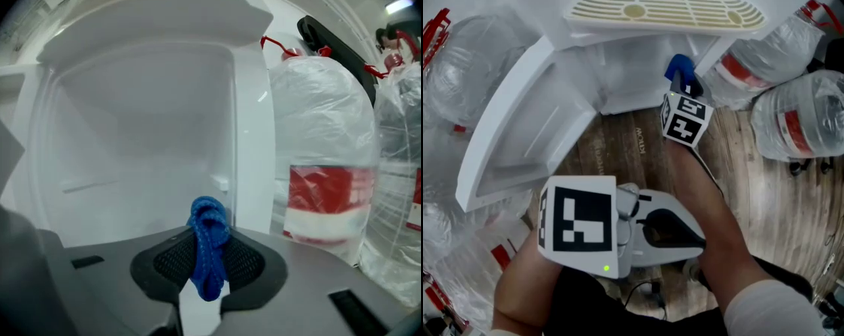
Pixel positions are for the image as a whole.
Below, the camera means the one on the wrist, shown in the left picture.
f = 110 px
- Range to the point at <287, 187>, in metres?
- I'd say 0.13 m.
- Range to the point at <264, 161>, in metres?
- I'd say 0.09 m.
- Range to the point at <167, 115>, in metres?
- I'd say 0.23 m.
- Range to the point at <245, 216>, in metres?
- I'd say 0.10 m.
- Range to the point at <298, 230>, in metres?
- I'd say 0.11 m.
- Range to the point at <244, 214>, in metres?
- I'd say 0.10 m.
